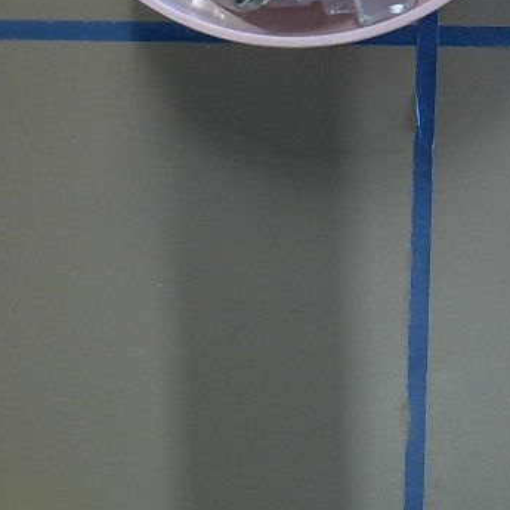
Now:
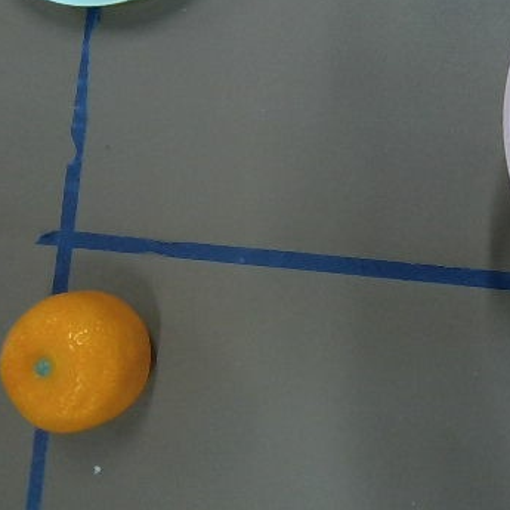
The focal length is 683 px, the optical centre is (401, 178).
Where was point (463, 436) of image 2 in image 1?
[116, 199]
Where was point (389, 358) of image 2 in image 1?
[33, 124]
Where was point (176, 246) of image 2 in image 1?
out of view
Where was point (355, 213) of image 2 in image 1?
out of view
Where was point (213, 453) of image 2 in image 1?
out of view
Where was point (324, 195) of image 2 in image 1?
out of view
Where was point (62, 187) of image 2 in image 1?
out of view
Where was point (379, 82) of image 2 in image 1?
out of view
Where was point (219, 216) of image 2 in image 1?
out of view
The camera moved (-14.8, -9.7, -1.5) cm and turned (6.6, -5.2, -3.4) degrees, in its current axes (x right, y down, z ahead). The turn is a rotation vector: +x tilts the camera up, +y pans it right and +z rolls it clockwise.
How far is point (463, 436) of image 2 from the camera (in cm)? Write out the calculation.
In image 1: (116, 199)
Lens distortion: small
With the camera's turn undone = (116, 199) rotated by (-6.6, 5.2, 3.4) degrees = (181, 262)
Parallax in x = 181 - 463 = -282 px
Pixels from centre = 181 - 401 = -220 px
Depth = (focal length * move right - pixels from centre * move ahead) / parallax = (683 * (-14.8) - (-220) * (-1.5)) / (-282) = (-10108.4 - 330) / (-282) = -10438.4 / (-282) = 37.0 cm
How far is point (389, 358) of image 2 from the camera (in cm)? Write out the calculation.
In image 1: (33, 124)
Lens distortion: small
With the camera's turn undone = (33, 124) rotated by (-6.6, 5.2, 3.4) degrees = (112, 184)
Parallax in x = 112 - 389 = -277 px
Pixels from centre = 112 - 401 = -289 px
Depth = (focal length * move right - pixels from centre * move ahead) / parallax = (683 * (-14.8) - (-289) * (-1.5)) / (-277) = (-10108.4 - 433.5) / (-277) = -10541.9 / (-277) = 38.1 cm
